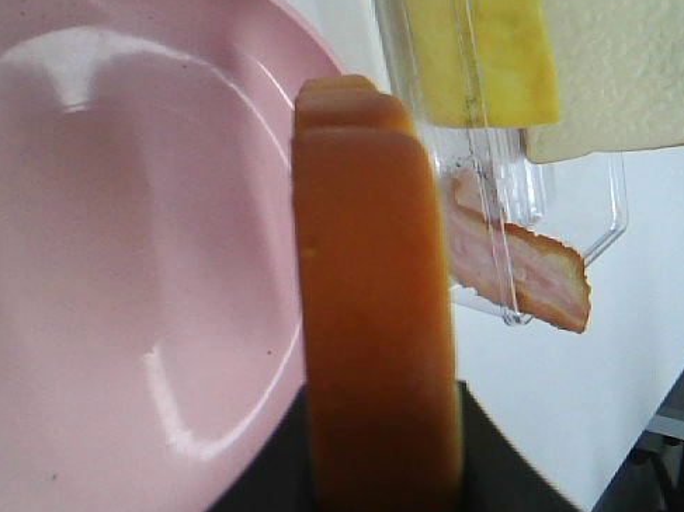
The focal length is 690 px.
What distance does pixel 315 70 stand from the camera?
256 millimetres

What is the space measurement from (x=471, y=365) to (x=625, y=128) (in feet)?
0.511

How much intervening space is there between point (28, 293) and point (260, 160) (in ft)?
0.312

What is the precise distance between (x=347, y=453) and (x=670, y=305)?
62.6cm

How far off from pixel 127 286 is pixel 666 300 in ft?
1.737

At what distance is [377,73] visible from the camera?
321 millimetres

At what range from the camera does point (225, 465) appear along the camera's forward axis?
0.267 metres

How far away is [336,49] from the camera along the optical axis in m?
0.302

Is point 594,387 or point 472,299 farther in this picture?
point 594,387

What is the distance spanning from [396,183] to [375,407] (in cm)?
2.6

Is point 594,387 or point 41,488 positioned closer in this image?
point 41,488

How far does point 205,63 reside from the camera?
0.245 meters

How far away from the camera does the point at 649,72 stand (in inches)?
13.65

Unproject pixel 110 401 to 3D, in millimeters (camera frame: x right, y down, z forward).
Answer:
(-76, 48, 234)

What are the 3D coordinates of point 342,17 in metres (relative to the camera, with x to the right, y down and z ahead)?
(0.000, -0.105, 0.303)

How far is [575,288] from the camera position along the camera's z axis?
28.8 centimetres

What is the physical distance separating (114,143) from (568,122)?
0.254 metres

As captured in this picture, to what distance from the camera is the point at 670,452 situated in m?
2.796

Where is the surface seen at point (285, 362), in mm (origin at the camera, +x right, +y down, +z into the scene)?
(-23, 44, 286)

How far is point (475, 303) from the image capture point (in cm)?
34.2

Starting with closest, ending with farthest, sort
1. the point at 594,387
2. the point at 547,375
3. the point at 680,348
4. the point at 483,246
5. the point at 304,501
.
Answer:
the point at 304,501 → the point at 483,246 → the point at 547,375 → the point at 594,387 → the point at 680,348

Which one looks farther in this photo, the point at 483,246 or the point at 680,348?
the point at 680,348

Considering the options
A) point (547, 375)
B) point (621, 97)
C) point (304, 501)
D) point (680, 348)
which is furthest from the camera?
point (680, 348)
